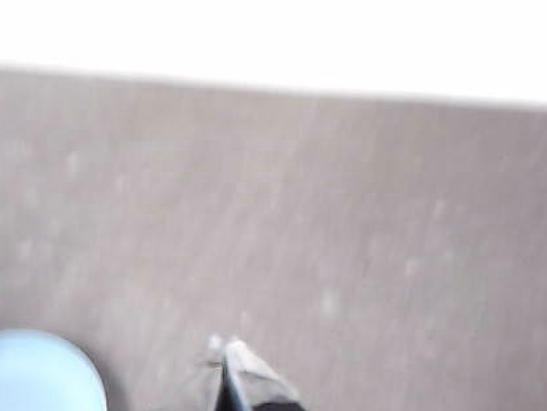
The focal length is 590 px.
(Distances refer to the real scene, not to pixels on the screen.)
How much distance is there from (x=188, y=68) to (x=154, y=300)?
1.318 ft

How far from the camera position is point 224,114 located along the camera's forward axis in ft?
2.515

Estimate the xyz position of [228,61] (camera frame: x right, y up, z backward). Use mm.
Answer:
(-60, 193, -805)

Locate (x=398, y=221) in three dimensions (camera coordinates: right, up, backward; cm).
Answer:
(12.3, -1.6, -60.0)

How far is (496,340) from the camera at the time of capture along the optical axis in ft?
1.602

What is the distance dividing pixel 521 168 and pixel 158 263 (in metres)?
0.389

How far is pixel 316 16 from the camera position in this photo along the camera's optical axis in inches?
28.69

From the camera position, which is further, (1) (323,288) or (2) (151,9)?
(2) (151,9)

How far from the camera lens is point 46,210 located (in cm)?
64.9

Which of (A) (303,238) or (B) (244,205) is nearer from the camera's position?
(A) (303,238)

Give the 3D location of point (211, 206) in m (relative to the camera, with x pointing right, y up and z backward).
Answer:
(-0.067, -0.001, -0.637)

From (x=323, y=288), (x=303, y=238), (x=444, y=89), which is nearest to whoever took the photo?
(x=323, y=288)

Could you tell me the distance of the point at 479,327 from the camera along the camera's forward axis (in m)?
0.499

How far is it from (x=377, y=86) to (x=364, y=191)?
7.62 inches

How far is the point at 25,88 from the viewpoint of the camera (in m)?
0.853

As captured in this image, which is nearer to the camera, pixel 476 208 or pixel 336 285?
pixel 336 285

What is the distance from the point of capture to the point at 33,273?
577mm

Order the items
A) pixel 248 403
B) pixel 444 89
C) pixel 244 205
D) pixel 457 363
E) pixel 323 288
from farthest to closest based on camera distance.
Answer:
pixel 444 89 → pixel 244 205 → pixel 323 288 → pixel 457 363 → pixel 248 403

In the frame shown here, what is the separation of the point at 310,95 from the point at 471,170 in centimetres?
23.6

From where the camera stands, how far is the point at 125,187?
2.204 ft

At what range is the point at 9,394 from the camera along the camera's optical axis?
1.525 feet

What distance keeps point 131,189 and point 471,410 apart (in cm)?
41.6

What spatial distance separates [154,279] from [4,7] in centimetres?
52.9
